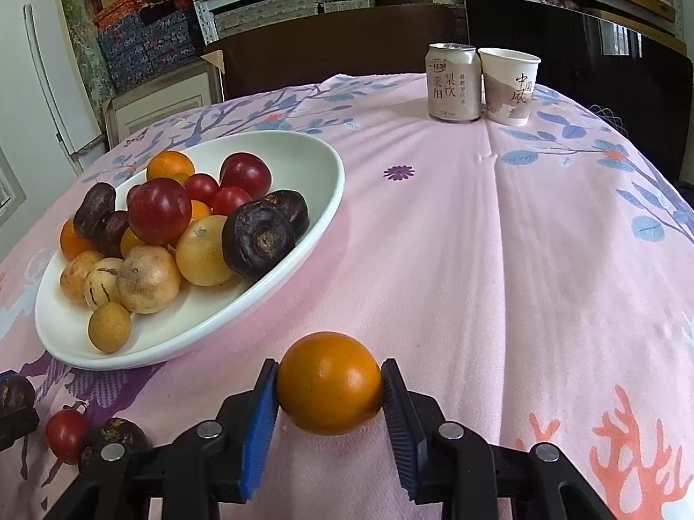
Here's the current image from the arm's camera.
If this shot were displayed mirrored, like a selfie preview, is the smooth orange tomato at [330, 382] on the left or right of the paper cup?
1: left
2: right
2
In a camera frame with z pointing forward, is the z-offset from the smooth orange tomato at [330, 382] to the paper cup positive or negative?
1: negative
2: positive
2
Turning the picture a quarter turn clockwise, is the paper cup then below or above the smooth orange tomato at [330, 382]?
1: above
2: below
2
If the camera pans left, does the counter cloth at [491, 268] leave the frame later or earlier than whatever is at the centre right now?
1: earlier
2: later
1
